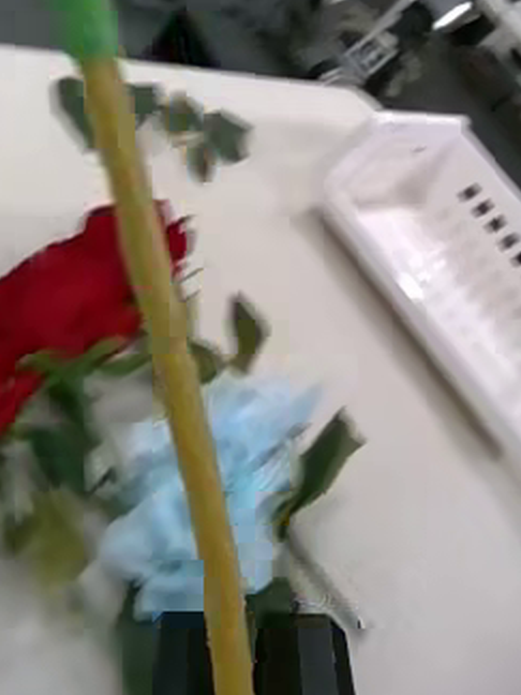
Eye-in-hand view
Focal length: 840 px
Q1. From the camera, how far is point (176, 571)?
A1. approximately 42.3 centimeters

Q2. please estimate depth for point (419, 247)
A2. approximately 96.3 centimeters

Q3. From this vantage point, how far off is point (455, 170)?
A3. approximately 100.7 centimeters

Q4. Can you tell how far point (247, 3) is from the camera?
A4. approximately 335.4 centimeters

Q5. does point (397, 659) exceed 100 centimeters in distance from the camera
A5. no

